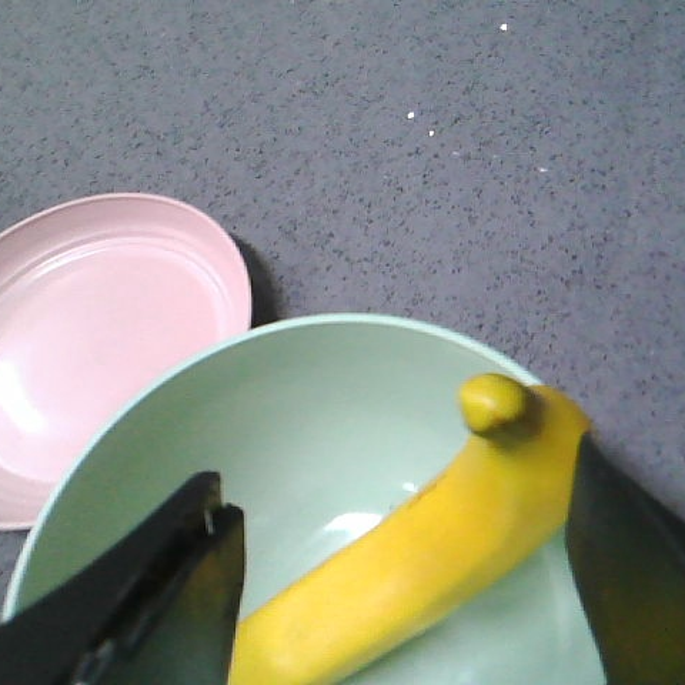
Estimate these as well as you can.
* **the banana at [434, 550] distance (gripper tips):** 5 inches.
